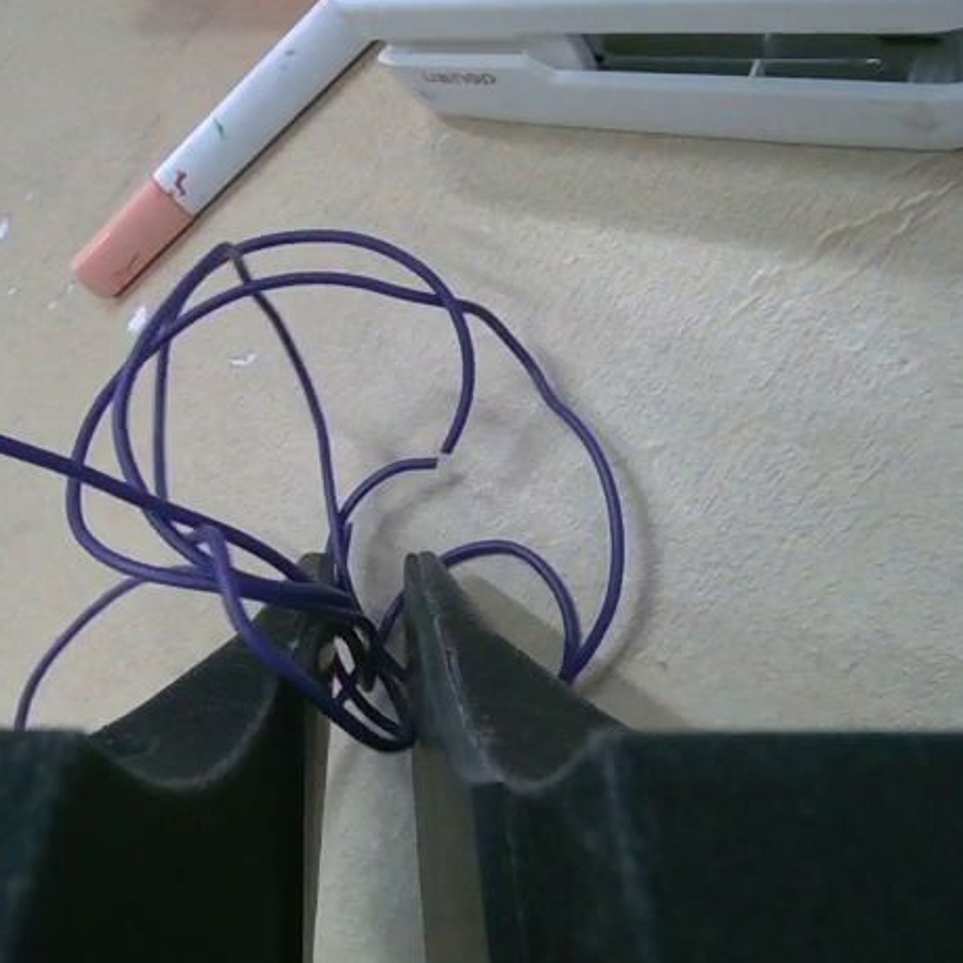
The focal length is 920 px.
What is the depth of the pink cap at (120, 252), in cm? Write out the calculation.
True span ≈ 2.9 cm
Opposite edges: (88, 287), (172, 198)
Span in pixels = √((172 - 88)² + (287 - 198)²) = 122 px
Distance from the camera = focal length × true span / span in pixels = 920 × 2.9 / 122 = 21.9 cm
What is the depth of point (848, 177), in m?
0.134
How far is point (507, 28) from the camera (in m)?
0.135
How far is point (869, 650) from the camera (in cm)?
11.8
